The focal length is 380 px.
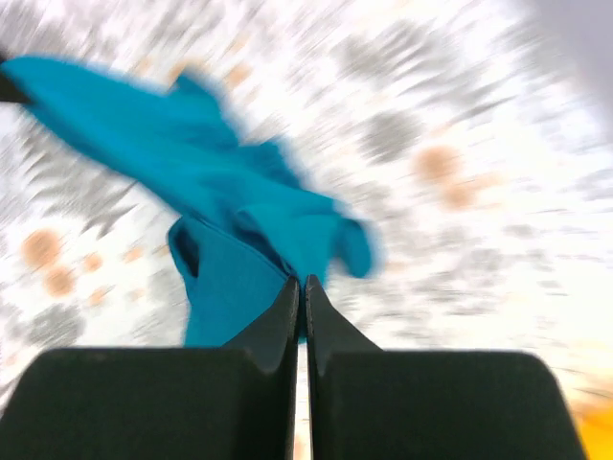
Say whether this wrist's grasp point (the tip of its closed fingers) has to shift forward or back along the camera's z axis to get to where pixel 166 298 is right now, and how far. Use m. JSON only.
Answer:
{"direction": "forward", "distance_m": 0.238}

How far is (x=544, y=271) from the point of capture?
391 mm

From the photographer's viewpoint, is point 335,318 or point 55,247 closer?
point 335,318

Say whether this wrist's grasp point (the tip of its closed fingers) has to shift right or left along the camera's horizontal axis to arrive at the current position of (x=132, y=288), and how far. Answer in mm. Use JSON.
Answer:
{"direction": "left", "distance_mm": 179}

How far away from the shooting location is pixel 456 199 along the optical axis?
39.9 cm

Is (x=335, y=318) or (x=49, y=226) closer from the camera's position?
(x=335, y=318)

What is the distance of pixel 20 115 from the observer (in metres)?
0.41

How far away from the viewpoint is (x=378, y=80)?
412mm

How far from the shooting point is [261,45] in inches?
16.37

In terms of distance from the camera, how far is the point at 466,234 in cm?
39.5

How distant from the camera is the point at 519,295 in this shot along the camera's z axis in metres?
0.39

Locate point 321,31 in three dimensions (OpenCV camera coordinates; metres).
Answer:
(0.016, -0.227, 0.418)

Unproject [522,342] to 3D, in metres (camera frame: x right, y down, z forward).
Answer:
(0.222, 0.111, 0.384)

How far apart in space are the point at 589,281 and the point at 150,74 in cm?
52.0

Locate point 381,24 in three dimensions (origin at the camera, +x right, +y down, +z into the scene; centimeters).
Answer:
(8.4, -23.5, 41.9)

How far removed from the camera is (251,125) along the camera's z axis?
40.6 centimetres

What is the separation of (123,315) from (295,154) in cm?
24.5

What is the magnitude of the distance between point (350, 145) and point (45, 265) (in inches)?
13.59

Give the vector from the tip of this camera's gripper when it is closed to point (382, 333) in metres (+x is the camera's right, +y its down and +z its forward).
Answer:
(0.079, 0.083, 0.235)

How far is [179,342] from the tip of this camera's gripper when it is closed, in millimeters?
281

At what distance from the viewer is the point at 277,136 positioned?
0.41 m

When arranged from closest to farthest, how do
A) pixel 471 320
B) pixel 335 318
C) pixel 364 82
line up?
pixel 335 318 < pixel 471 320 < pixel 364 82

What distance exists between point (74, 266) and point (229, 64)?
273mm

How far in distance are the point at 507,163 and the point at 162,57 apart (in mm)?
395

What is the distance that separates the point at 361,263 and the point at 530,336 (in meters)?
0.19

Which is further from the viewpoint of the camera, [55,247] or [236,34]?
[236,34]

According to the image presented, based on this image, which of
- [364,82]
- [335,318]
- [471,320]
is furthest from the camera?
[364,82]
